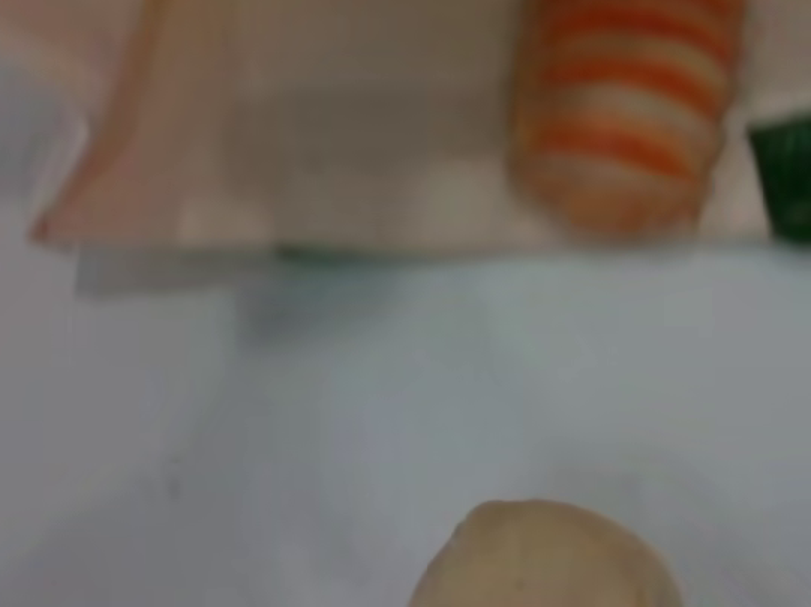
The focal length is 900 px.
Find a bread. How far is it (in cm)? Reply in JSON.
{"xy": [631, 53], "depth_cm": 24.2}
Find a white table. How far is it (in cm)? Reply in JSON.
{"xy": [227, 412], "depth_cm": 26.8}
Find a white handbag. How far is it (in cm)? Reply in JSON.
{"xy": [303, 68], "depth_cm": 29.0}
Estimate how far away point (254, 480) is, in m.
0.258
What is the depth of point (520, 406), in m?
0.257
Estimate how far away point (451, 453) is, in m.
0.254
